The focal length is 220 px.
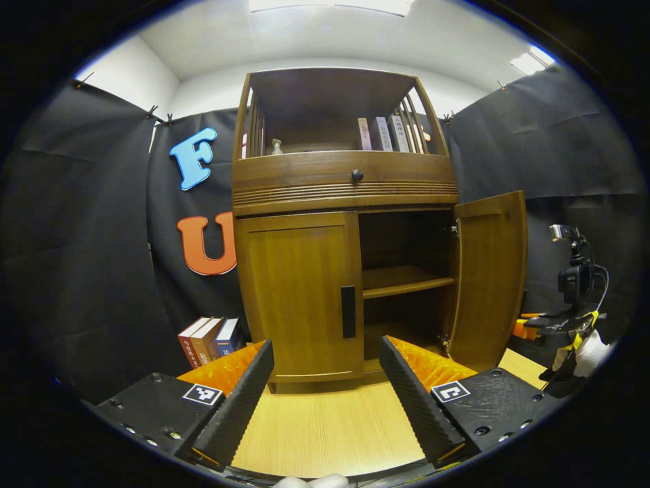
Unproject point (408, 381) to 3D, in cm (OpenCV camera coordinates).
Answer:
(4.3, 8.1, 8.5)

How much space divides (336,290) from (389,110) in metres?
0.865

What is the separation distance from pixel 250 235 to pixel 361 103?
29.50 inches

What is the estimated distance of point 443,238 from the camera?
0.567 meters

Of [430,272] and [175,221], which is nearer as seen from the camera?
[430,272]

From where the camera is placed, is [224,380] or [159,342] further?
[159,342]

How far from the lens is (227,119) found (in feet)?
2.875

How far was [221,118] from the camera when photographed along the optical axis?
86.9cm

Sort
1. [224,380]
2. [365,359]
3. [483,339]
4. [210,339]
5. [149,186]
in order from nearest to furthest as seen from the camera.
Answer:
[224,380] < [483,339] < [210,339] < [365,359] < [149,186]

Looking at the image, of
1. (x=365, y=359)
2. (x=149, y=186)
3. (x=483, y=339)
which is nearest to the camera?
(x=483, y=339)

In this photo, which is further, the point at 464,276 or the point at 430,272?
the point at 430,272

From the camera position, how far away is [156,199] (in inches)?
31.55

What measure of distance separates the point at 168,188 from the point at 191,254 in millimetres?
400

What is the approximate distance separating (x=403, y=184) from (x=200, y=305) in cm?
104.8

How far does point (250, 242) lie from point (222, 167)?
677 millimetres

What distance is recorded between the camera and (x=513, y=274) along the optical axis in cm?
31.9

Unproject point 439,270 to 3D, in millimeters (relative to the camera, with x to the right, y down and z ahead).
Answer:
(359, 92, 606)

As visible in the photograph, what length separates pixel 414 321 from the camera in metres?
0.811

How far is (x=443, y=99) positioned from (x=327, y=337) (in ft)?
6.040

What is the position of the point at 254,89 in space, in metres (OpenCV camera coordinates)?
(-0.252, -0.625, 0.555)

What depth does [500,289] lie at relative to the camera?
0.358 m

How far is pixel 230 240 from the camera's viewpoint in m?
0.922

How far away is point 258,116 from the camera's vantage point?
0.653 meters
